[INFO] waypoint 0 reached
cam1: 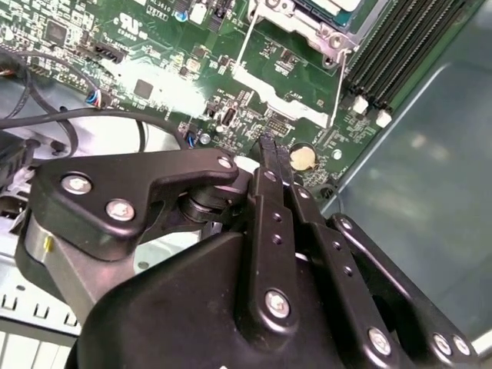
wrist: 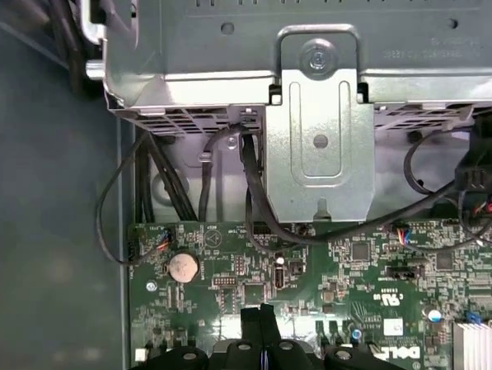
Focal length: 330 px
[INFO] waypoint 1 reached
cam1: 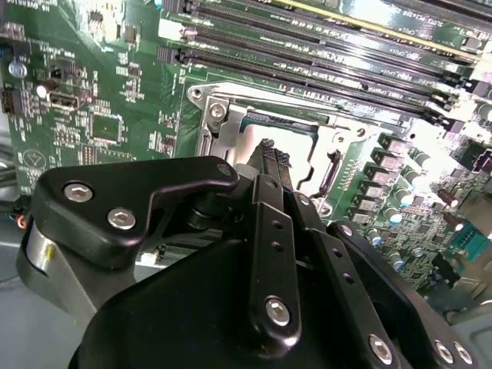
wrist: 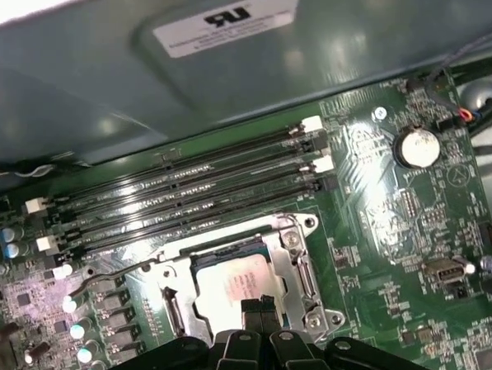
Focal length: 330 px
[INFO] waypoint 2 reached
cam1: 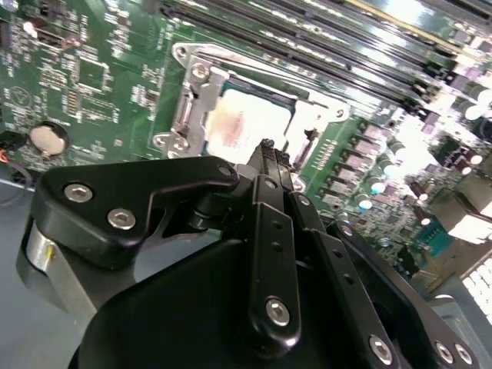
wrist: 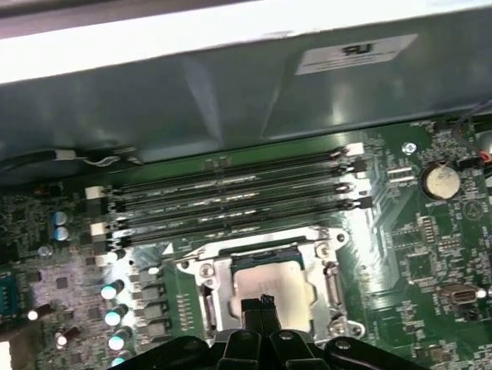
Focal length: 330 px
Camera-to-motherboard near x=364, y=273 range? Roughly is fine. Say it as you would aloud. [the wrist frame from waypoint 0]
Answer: Twenty-three centimetres
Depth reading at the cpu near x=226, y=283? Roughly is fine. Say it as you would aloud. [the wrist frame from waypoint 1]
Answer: Seventeen centimetres
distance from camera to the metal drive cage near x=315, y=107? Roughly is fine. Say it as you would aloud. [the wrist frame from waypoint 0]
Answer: Fifteen centimetres
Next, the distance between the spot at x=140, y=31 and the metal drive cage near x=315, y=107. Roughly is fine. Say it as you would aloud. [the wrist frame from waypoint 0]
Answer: Eight centimetres
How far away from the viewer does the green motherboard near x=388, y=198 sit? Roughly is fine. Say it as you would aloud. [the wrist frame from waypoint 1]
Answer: Eighteen centimetres
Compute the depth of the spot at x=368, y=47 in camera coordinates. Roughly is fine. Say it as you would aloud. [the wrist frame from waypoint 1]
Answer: Twelve centimetres
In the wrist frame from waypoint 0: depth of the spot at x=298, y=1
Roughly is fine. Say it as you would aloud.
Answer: Fifteen centimetres
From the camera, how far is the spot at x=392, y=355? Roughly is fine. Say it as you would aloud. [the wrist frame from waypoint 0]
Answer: Twenty-three centimetres
